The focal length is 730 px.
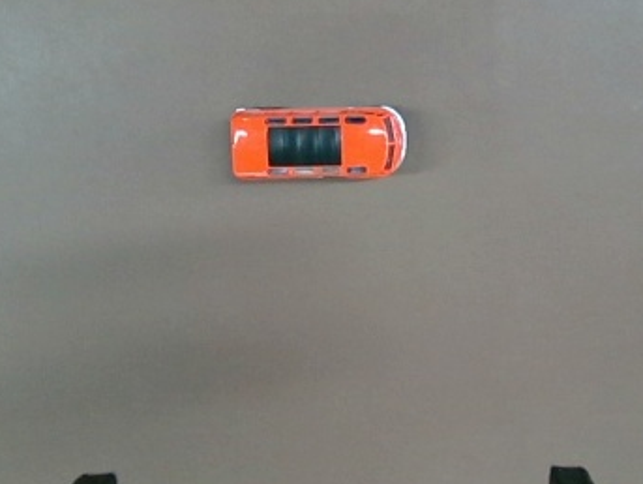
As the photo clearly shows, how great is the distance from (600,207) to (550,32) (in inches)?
5.37

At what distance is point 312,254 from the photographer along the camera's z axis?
56.8 cm

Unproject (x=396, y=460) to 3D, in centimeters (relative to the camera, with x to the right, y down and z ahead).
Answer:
(6.2, 17.9, 60.0)

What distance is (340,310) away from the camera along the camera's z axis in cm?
57.6

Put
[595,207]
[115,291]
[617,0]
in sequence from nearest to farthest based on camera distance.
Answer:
1. [617,0]
2. [595,207]
3. [115,291]

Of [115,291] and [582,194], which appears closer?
[582,194]

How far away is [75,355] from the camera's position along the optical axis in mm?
607

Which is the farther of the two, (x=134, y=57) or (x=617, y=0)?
(x=134, y=57)

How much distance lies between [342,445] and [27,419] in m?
0.260

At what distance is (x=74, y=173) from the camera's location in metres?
0.572

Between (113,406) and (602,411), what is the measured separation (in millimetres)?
397

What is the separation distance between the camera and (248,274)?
0.577 metres

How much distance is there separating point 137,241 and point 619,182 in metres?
0.373

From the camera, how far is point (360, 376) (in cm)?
58.7

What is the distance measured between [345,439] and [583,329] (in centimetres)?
21.1

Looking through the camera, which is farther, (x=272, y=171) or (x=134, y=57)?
(x=134, y=57)

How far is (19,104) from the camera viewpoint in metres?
0.564

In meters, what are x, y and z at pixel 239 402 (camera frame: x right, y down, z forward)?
(-0.066, 0.129, 0.602)

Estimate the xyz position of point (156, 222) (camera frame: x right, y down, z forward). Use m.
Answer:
(-0.126, -0.016, 0.575)

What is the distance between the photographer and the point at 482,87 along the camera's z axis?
0.525m

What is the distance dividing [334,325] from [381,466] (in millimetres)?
127

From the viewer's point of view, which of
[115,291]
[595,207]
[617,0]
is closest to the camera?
[617,0]

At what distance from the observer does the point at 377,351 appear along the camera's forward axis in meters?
0.580
